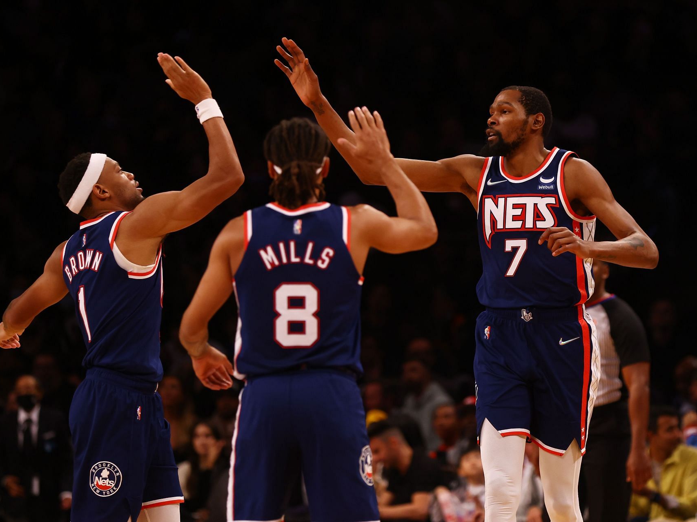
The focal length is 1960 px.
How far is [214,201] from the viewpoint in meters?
9.49

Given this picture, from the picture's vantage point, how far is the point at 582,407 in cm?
1067

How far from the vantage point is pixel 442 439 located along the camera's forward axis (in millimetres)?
19487

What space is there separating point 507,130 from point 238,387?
435 inches

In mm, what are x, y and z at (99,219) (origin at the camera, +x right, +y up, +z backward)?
(-1304, 219, -10285)

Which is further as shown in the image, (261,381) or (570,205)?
(570,205)

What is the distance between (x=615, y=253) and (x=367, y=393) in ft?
36.0

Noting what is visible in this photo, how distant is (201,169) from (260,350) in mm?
17630

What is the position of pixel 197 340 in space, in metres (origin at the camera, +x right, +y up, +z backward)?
(-0.70, -0.37, -9.18)

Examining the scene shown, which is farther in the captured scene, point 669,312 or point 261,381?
point 669,312

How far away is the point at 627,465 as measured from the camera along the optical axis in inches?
527

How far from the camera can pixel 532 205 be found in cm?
1066

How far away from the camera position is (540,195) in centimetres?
1067

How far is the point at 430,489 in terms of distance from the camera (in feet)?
57.2

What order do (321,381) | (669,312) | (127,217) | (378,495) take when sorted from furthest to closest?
(669,312) → (378,495) → (127,217) → (321,381)

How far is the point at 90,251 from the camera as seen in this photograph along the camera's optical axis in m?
10.0

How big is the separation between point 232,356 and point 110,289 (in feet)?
44.6

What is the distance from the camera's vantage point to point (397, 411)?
65.4 feet

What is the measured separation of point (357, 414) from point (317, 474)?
1.12 feet

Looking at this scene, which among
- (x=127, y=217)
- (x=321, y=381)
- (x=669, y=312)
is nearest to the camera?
(x=321, y=381)

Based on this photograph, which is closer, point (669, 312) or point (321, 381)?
point (321, 381)

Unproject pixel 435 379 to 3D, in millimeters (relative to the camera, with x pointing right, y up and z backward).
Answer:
(963, -1312, -21628)

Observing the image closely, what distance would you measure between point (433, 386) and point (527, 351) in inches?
402
